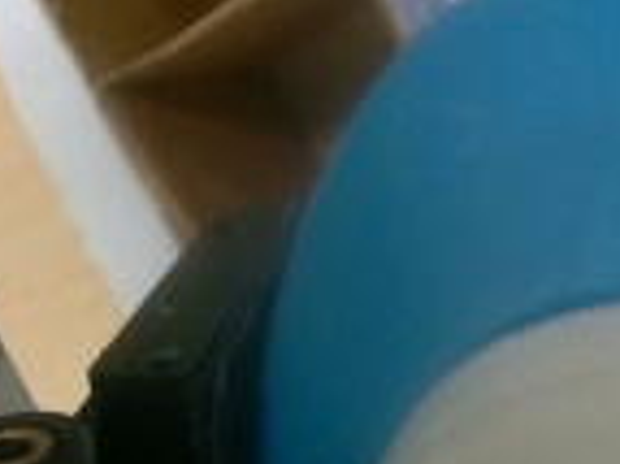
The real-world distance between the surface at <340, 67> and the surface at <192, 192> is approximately 151mm.
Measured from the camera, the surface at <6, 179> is 542mm away.
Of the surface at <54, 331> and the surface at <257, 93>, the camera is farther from the surface at <54, 331>.
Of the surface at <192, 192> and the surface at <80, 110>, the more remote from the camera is the surface at <80, 110>.
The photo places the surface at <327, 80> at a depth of 460mm.
